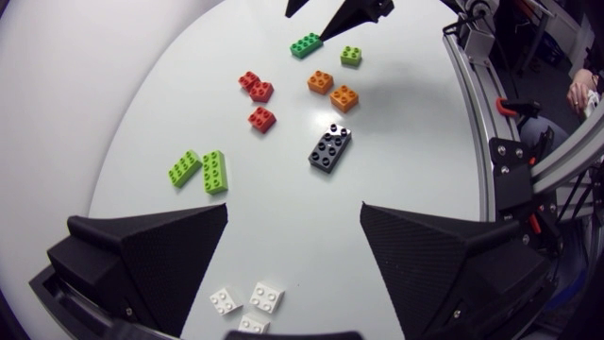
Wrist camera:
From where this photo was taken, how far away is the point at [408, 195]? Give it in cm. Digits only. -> 24.0
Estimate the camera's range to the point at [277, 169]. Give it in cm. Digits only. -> 30.4
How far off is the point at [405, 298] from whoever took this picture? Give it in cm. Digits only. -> 6.4
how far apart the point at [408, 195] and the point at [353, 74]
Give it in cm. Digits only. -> 22.1
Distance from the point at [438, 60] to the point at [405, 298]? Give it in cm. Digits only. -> 41.7
